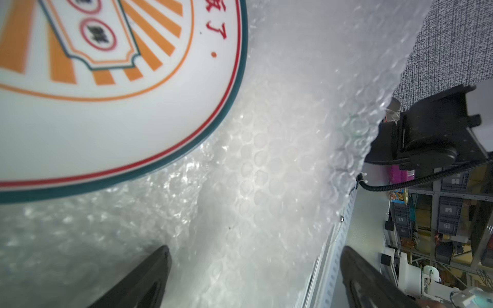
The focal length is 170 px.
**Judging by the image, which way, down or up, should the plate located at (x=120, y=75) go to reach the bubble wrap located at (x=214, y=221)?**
down

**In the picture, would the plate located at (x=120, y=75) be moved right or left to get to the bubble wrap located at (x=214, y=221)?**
right

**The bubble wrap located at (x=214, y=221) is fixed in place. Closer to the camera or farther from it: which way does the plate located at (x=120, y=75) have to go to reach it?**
farther

